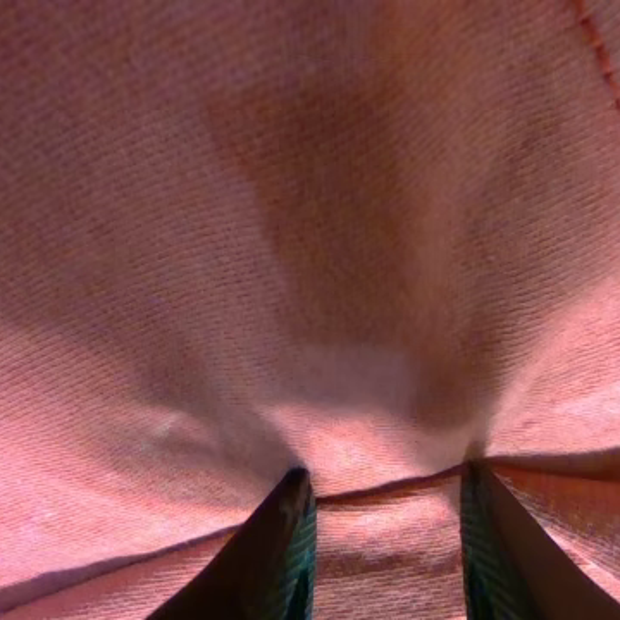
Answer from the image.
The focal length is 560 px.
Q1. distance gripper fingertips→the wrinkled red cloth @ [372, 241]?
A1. ~4.9 cm

